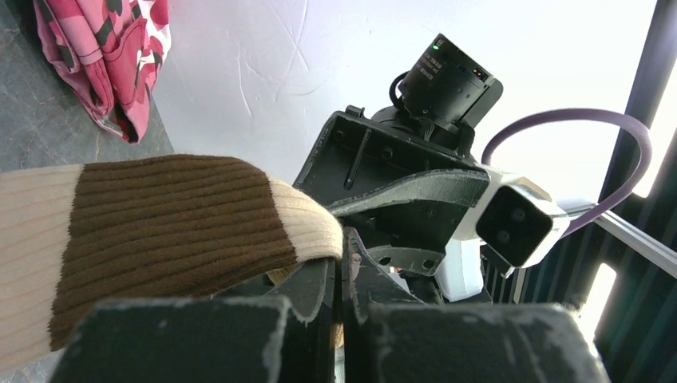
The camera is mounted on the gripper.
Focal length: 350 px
The point at <279, 26> or the point at <548, 152>: which one is nearer the camera?
Answer: Between the point at <279, 26> and the point at <548, 152>, the one closer to the camera is the point at <279, 26>.
Tell me if the point at <335, 76> is beyond 400 mm from the camera.
Answer: yes
The point at <548, 152> is how far from the point at <279, 26>?
Answer: Straight-line distance, the point at <279, 26> to the point at <548, 152>: 641 mm.
Looking from the camera, how much further away is the point at <42, 65> than the point at <520, 353>?
Answer: How much farther the point at <42, 65> is than the point at <520, 353> from the camera: 276 mm.
Distance from camera: which is greater, the point at <197, 162> or the point at <202, 290>?
Answer: Of the point at <197, 162> and the point at <202, 290>, the one sitting further away is the point at <197, 162>.
Measure the straight-line distance from the point at <335, 76> to the point at <42, 65>.
Answer: The straight-line distance between the point at <335, 76> and the point at <42, 65> is 417 mm.
Compute the norm of the vector from the point at <202, 290> to the point at <197, 162>.
Answer: The straight-line distance between the point at <202, 290> and the point at <197, 162> is 56 mm.
